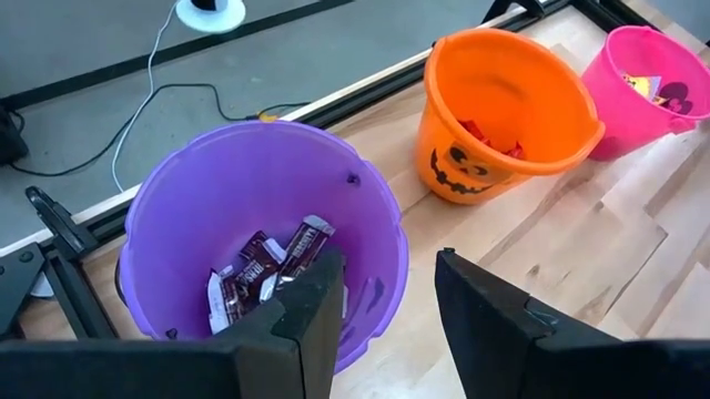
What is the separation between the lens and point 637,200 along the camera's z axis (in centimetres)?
47.5

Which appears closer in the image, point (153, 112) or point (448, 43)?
point (448, 43)

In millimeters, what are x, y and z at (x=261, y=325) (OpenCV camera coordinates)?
(-17, 21, 63)

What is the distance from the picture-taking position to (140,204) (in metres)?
0.222

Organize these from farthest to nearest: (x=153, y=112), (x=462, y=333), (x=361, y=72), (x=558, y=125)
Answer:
(x=361, y=72) > (x=153, y=112) > (x=558, y=125) > (x=462, y=333)

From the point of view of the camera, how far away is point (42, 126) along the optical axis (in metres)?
1.255

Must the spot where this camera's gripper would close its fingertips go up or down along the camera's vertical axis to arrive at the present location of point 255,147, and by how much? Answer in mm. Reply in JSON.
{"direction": "up", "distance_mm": 61}

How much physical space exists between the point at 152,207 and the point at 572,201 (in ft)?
1.523

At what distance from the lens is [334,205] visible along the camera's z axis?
1.066ft

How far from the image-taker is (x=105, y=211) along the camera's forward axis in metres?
0.329

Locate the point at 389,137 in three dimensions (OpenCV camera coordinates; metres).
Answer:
(0.039, -0.080, 0.445)

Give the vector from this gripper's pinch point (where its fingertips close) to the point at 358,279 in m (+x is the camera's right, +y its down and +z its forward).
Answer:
(-0.009, 0.048, 0.206)

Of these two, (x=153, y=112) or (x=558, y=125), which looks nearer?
(x=558, y=125)

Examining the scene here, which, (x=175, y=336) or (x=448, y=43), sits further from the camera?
(x=448, y=43)

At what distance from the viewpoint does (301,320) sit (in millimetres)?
65

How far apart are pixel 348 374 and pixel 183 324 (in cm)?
15.2

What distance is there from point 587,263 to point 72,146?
1.537 meters

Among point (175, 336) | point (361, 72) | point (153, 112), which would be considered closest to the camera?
point (175, 336)

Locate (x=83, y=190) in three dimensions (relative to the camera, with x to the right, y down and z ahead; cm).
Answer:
(-91.4, -4.3, 118.5)

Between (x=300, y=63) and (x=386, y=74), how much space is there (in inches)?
48.94

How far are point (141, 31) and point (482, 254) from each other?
173.7cm

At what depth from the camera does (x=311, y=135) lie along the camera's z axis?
0.899 ft

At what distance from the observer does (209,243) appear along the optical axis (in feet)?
0.996

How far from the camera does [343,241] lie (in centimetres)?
34.3

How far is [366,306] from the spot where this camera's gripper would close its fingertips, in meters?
0.172

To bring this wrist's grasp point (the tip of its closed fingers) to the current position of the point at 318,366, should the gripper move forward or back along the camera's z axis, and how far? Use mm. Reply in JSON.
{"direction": "back", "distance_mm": 37}

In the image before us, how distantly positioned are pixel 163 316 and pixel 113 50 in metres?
1.663
